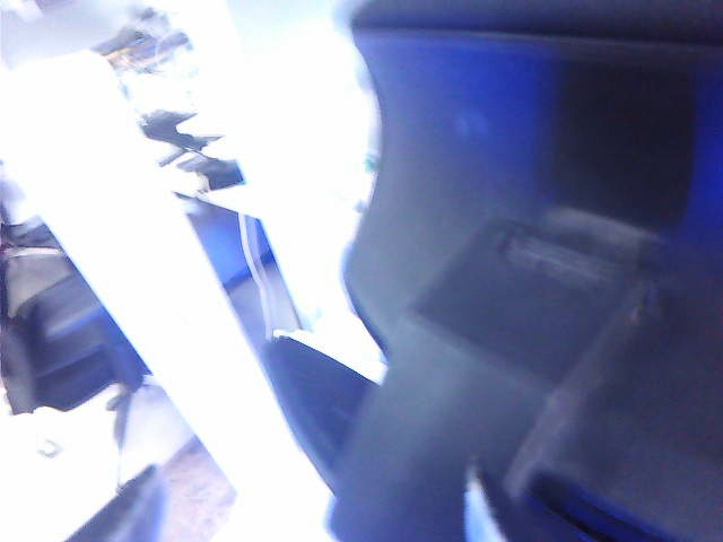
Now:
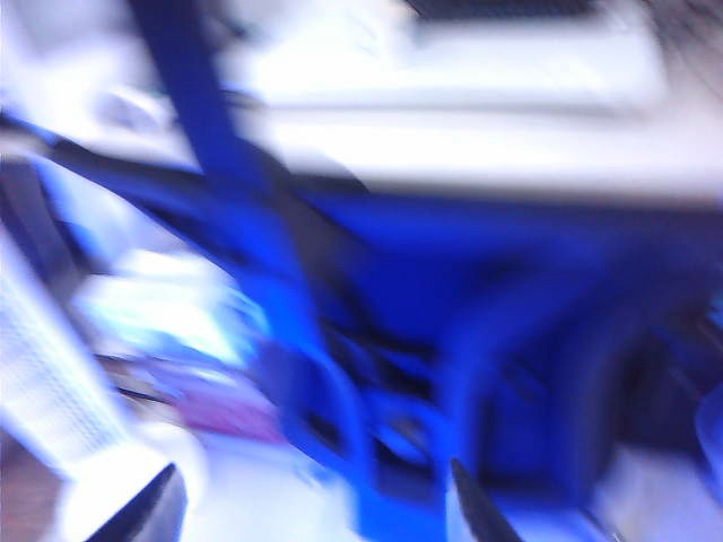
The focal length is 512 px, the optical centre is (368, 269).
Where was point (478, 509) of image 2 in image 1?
on the gripper
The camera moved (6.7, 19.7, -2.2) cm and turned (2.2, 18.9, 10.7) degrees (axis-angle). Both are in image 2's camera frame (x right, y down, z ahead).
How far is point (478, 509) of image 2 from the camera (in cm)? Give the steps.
Match in image 1: it moves with the camera, so can't triangulate
Depth: about 8.4 cm
